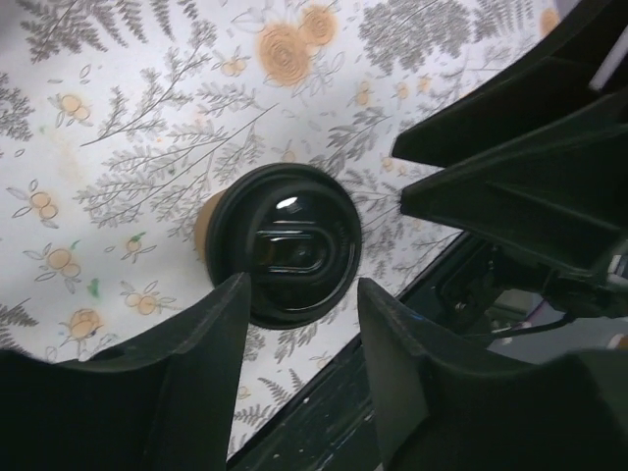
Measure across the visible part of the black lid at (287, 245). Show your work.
Real size ≈ 8.4 cm
Edge pixels: (230, 187), (339, 298)
Size in the image = √((339 − 230)² + (298 − 187)²) = 156 px
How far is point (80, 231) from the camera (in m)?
0.239
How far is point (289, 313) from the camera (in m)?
0.193
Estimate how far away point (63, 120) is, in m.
0.230
